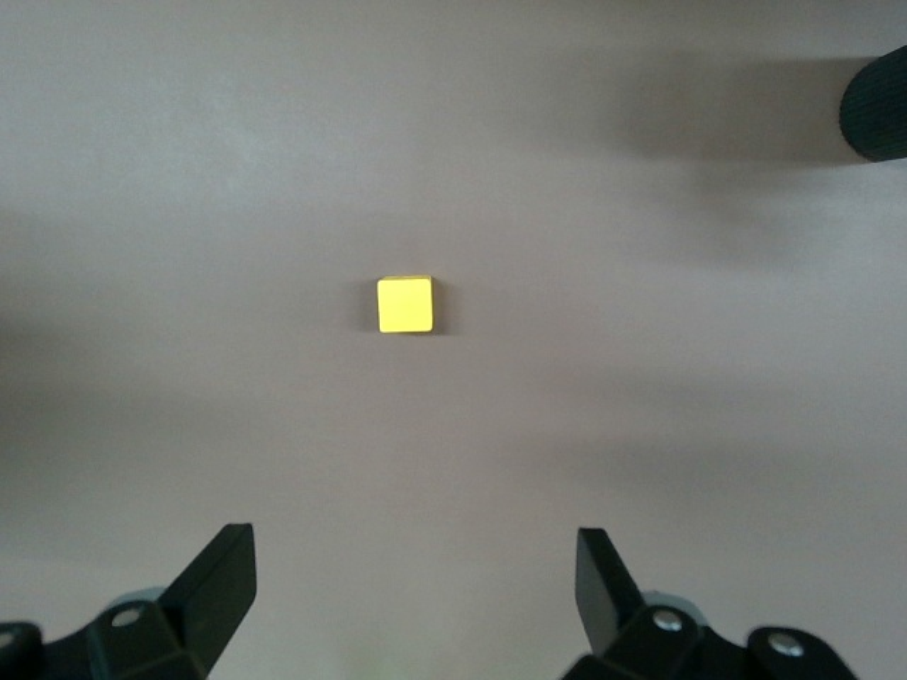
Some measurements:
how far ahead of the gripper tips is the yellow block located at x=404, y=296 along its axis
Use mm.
357 mm
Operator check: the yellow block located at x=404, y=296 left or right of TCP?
left
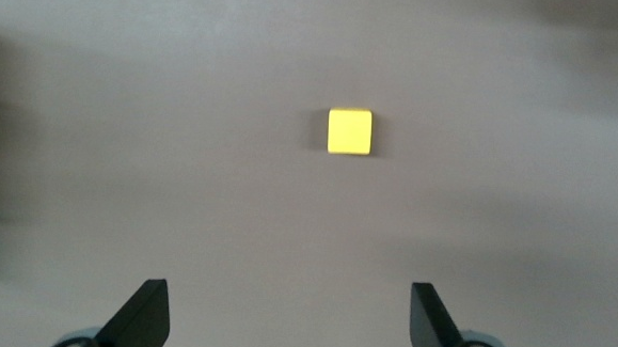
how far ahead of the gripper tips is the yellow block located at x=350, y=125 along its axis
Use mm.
321 mm
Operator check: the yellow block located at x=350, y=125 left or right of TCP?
right
